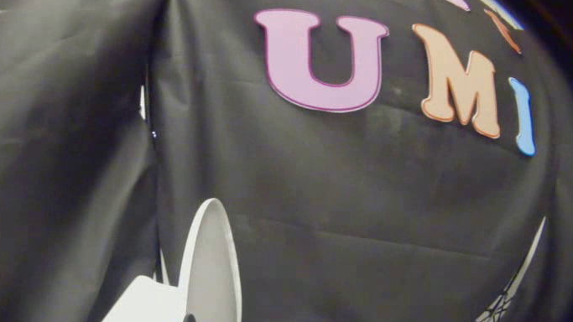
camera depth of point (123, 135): 19.2 in
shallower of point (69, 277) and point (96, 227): point (69, 277)
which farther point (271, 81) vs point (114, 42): point (271, 81)
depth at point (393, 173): 25.3 in
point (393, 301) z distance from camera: 26.0 in
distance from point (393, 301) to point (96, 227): 31.9 in
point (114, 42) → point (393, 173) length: 27.1 in
